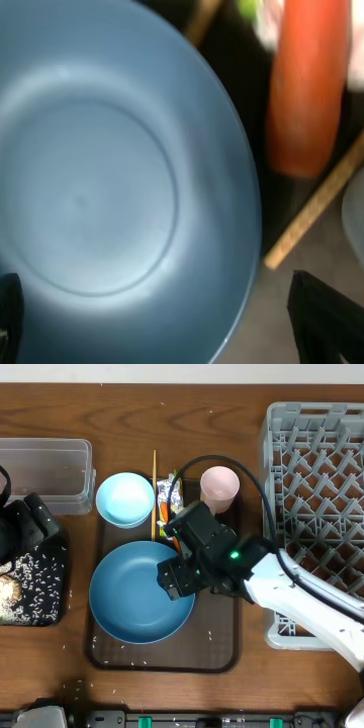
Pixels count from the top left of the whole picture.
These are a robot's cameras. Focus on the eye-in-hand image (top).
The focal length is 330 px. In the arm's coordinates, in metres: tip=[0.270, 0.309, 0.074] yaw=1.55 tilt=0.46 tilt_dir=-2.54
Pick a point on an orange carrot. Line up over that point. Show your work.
Orange carrot: at (306, 91)
Going straight down, the gripper lands at: (200, 241)
Gap right in the picture ≈ 0.046 m
Gap up in the picture ≈ 0.068 m
Picture right, in the arm's axes = (cos(yaw), sin(yaw)) = (cos(1.55), sin(1.55)) = (0.021, 1.000)
Picture up, in the arm's axes = (-sin(yaw), cos(yaw)) = (-1.000, 0.021)
Move = gap right × picture right + gap up × picture up = 0.046 × (0.021, 1.000) + 0.068 × (-1.000, 0.021) = (-0.067, 0.047) m
Target = tip + move = (0.270, 0.309) + (-0.067, 0.047) = (0.203, 0.356) m
Length of the move = √((-0.067)² + 0.047²) = 0.082 m
Already lined up (within 0.02 m)? 0.082 ≥ 0.02, so no
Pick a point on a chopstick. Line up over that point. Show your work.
Chopstick: at (354, 161)
Going straight down, the gripper lands at: (200, 241)
Gap right in the picture ≈ 0.069 m
Gap up in the picture ≈ 0.040 m
Picture right, in the arm's axes = (cos(yaw), sin(yaw)) = (cos(1.55), sin(1.55)) = (0.021, 1.000)
Picture up, in the arm's axes = (-sin(yaw), cos(yaw)) = (-1.000, 0.021)
Move = gap right × picture right + gap up × picture up = 0.069 × (0.021, 1.000) + 0.040 × (-1.000, 0.021) = (-0.039, 0.070) m
Target = tip + move = (0.270, 0.309) + (-0.039, 0.070) = (0.231, 0.379) m
Length of the move = √((-0.039)² + 0.070²) = 0.080 m
Already lined up (within 0.02 m)? 0.080 ≥ 0.02, so no
